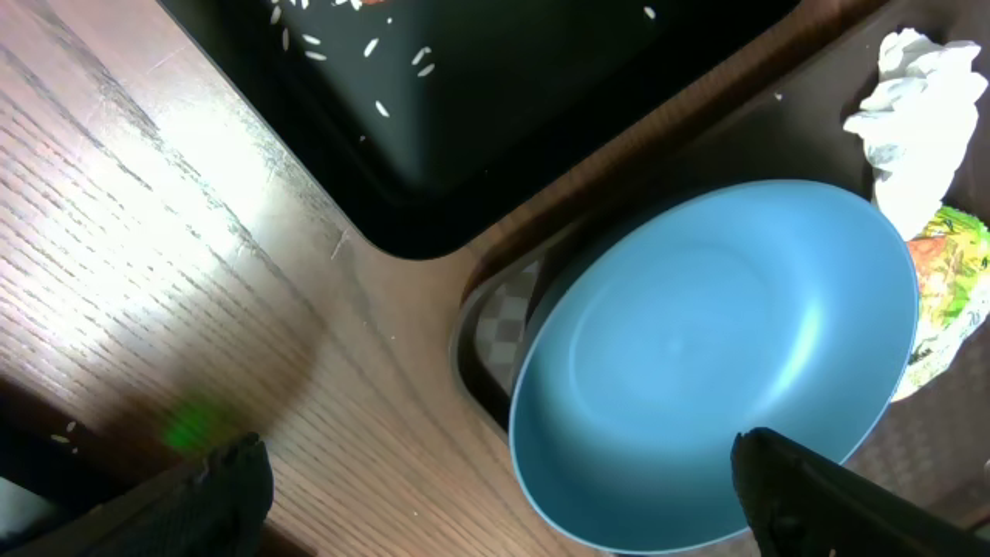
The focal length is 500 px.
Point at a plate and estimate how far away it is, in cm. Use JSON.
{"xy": [727, 356], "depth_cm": 27.8}
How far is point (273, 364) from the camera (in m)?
0.23
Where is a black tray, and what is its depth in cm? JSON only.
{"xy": [511, 93], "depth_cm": 20.1}
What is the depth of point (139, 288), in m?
0.20
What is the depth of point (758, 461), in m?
0.09
